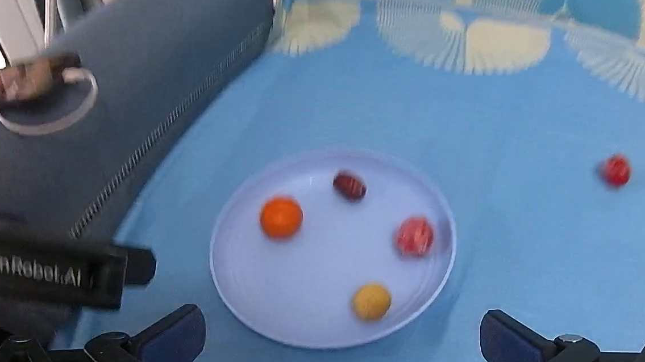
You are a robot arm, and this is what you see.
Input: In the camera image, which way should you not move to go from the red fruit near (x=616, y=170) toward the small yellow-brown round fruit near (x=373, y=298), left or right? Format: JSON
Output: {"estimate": "right"}
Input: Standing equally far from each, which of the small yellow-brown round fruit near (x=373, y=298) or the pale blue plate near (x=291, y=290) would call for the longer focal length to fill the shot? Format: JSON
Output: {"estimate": "the small yellow-brown round fruit"}
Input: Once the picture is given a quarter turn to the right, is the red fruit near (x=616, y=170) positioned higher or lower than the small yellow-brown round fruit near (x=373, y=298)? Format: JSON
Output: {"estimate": "lower"}
